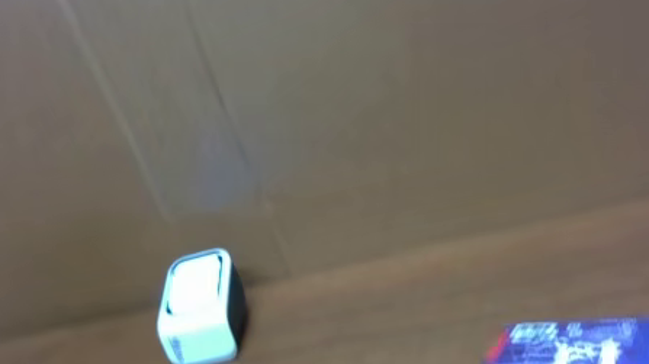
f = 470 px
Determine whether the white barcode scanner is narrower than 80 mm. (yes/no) No.
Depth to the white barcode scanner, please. From the viewpoint of this photo, the white barcode scanner is 558 mm away.
